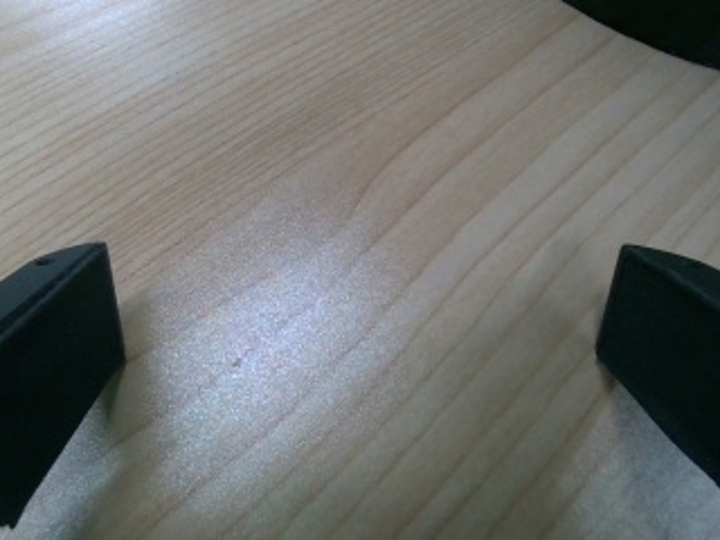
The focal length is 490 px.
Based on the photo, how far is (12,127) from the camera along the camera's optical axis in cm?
11.1

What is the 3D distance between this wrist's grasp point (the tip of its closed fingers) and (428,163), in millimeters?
30

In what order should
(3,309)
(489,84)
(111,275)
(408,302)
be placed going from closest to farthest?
(3,309) < (111,275) < (408,302) < (489,84)

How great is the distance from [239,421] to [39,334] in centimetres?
4.0

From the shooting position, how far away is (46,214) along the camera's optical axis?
0.102 meters

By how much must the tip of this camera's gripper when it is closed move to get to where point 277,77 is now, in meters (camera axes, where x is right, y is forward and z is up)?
(-0.023, 0.010, 0.051)

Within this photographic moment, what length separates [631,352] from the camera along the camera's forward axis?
0.272 feet

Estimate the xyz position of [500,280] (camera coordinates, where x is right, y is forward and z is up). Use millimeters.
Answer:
(29, 105, -2)

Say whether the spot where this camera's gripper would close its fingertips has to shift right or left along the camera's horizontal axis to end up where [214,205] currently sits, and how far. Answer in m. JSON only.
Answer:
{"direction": "left", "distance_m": 0.035}

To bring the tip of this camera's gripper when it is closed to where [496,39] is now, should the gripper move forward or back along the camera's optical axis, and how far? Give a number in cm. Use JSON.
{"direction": "forward", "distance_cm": 2.0}

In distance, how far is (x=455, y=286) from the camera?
0.103 m

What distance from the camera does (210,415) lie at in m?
0.089

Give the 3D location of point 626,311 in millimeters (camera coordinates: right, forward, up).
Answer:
(44, 83, -7)

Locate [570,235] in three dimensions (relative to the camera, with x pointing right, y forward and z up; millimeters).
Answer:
(46, 110, 8)

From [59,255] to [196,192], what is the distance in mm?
39

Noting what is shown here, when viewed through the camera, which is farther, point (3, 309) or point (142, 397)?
point (142, 397)

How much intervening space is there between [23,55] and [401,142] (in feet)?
0.327

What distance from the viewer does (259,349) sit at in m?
0.095

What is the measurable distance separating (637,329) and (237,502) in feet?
0.240

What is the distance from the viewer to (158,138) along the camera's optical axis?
112mm

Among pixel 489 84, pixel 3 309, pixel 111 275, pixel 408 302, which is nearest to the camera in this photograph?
pixel 3 309

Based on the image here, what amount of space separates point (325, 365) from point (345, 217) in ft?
0.108

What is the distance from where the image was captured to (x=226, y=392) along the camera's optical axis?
3.59 inches

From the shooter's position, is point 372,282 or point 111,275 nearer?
point 111,275

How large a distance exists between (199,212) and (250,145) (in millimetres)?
21

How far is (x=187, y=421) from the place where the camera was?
0.291 ft

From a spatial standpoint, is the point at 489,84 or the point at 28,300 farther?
the point at 489,84
